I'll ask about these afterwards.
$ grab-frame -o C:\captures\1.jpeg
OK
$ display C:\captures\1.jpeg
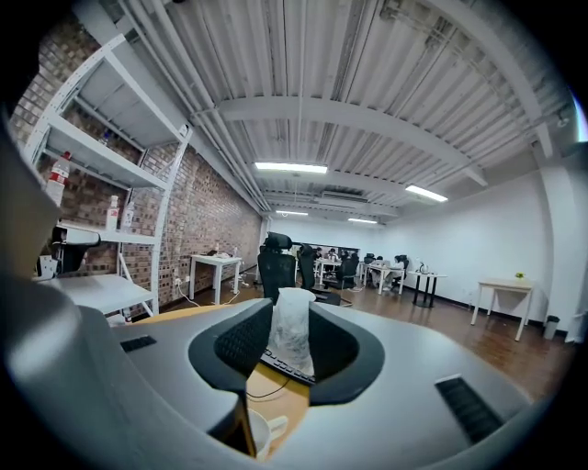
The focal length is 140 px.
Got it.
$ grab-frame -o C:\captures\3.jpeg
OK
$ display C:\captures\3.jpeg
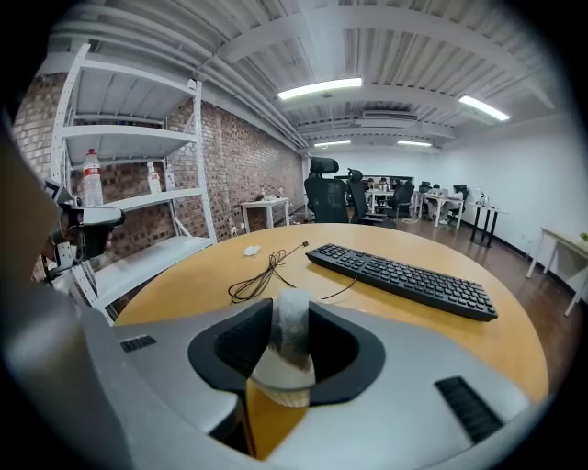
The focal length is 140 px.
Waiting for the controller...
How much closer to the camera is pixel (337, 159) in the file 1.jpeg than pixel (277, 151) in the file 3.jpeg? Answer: 0.93m.
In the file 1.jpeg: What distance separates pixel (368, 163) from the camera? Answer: 2.44m.
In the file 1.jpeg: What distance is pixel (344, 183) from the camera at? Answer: 2.92m.
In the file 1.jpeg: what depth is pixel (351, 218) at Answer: 4.41m.
